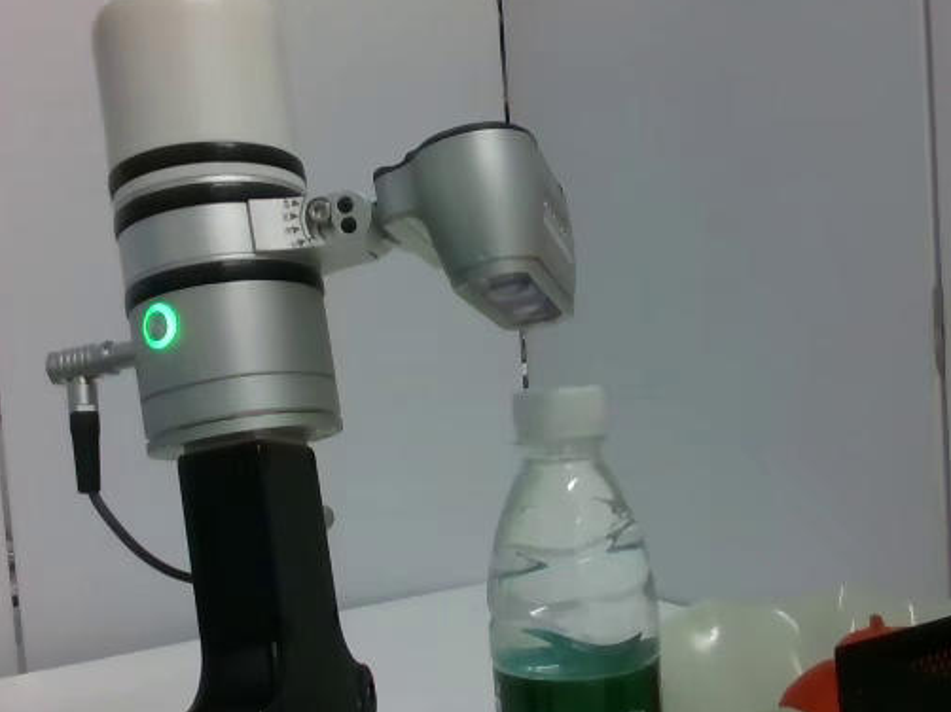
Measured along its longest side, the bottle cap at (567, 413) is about 3.1 centimetres.
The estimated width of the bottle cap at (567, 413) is 1.8 centimetres.
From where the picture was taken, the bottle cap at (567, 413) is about 38.8 centimetres away.
